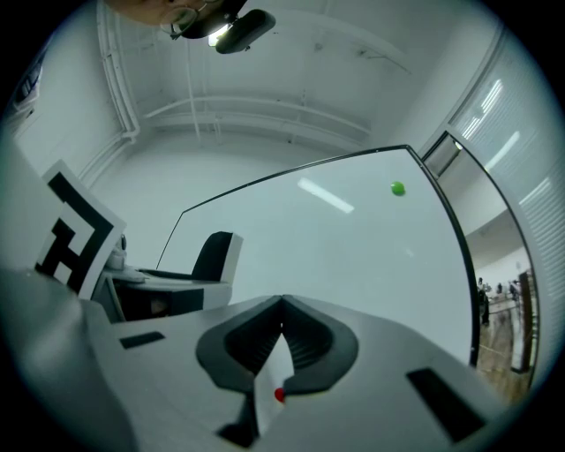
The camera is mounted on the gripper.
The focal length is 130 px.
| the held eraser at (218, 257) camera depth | 14.8cm |
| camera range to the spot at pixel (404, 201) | 20.4cm |
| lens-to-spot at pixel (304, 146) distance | 203.8cm |
